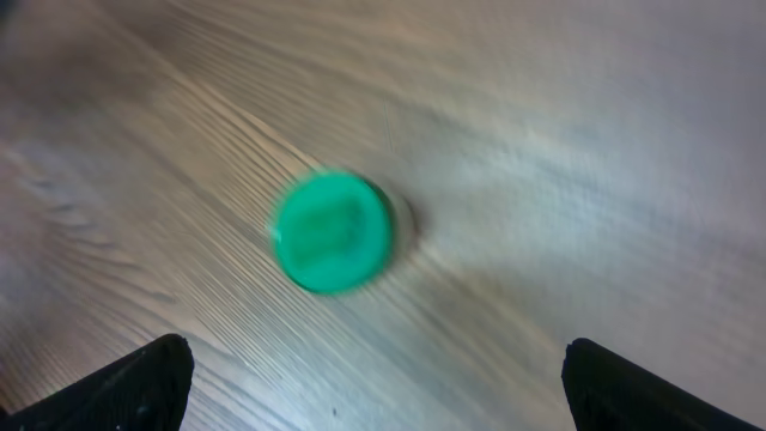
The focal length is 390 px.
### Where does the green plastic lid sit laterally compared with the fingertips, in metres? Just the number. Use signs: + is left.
0.024

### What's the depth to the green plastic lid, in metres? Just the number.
0.199

